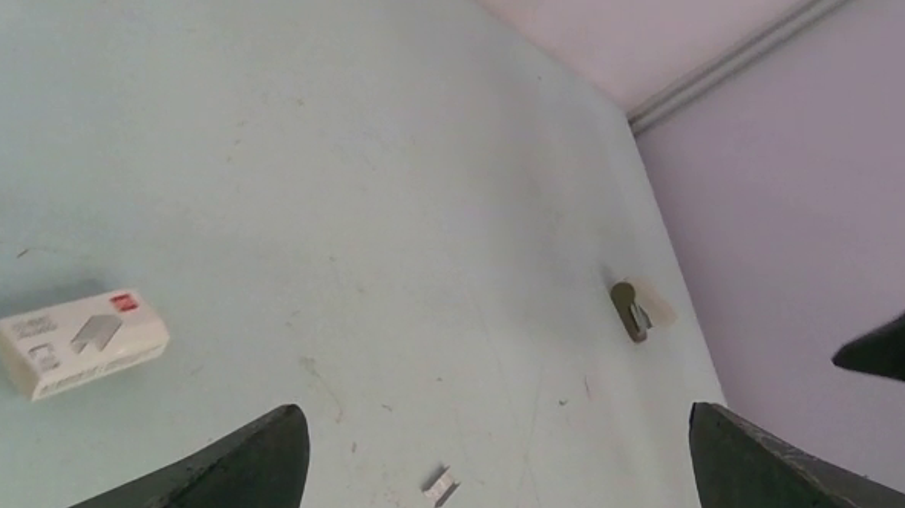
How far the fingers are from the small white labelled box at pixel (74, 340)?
Roughly 0.194 meters.
